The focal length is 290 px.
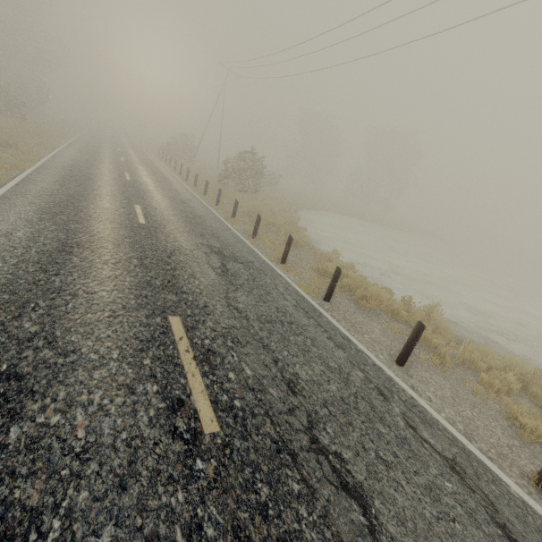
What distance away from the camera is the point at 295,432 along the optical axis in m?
3.35

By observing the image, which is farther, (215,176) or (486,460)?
(215,176)

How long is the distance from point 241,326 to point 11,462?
3.30 metres

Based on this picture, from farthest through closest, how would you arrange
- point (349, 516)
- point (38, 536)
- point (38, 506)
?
point (349, 516)
point (38, 506)
point (38, 536)

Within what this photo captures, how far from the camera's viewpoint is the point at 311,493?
2.75 m

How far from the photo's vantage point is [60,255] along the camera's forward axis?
18.4 feet

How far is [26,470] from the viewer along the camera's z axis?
2.27 m

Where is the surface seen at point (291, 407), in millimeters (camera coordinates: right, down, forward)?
(257, 1765, 3690)

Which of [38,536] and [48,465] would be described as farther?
[48,465]

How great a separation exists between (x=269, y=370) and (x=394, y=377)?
253 cm

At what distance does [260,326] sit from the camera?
17.5ft

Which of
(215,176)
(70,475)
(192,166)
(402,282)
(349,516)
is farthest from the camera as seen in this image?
(192,166)

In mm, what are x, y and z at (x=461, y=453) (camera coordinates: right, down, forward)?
(2636, 2515, 3963)

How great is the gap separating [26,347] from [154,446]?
207 centimetres

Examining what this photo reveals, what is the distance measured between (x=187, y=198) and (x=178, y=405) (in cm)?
1330

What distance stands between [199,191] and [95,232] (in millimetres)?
11921

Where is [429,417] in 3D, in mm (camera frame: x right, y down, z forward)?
(2475, 2281, 4475)

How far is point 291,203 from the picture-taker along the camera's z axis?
78.8 ft

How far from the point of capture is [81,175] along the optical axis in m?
12.6

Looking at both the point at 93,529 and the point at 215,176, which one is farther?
the point at 215,176

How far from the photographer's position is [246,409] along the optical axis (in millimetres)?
3443

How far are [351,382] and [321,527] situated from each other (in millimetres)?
2337
